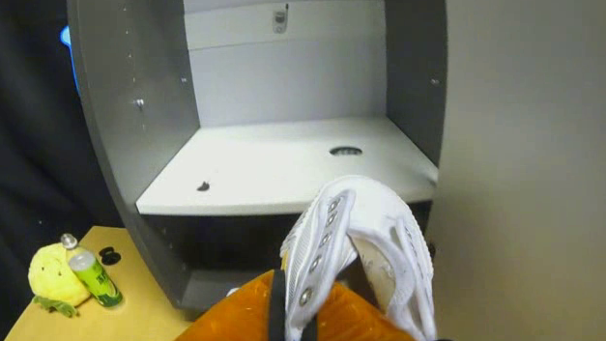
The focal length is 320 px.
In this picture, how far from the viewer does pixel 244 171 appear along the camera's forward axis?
377 millimetres

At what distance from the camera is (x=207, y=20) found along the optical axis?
1.449 ft

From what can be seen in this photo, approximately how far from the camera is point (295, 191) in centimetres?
32.9

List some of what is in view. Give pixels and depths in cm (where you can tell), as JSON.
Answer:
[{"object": "open shoe cabinet", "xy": [269, 69], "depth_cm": 49.0}, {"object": "white shoe", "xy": [360, 252]}]

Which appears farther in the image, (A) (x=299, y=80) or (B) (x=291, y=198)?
(A) (x=299, y=80)

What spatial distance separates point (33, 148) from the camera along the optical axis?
613 millimetres

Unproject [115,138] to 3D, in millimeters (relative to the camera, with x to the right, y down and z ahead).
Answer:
(-192, -33, 283)

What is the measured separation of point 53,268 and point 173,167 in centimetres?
41.0

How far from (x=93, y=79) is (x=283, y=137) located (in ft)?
0.946

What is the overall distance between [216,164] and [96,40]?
0.227 meters

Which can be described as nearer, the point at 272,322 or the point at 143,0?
the point at 272,322

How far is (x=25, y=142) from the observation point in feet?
1.964

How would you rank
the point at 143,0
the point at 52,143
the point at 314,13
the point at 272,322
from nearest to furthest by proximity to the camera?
the point at 272,322
the point at 143,0
the point at 314,13
the point at 52,143

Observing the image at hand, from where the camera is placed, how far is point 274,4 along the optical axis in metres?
0.434

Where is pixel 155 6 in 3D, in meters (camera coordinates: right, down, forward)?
(-0.200, -0.249, 0.338)

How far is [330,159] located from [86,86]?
29.0cm

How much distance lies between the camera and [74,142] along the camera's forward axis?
2.108 feet

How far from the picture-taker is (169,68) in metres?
0.404
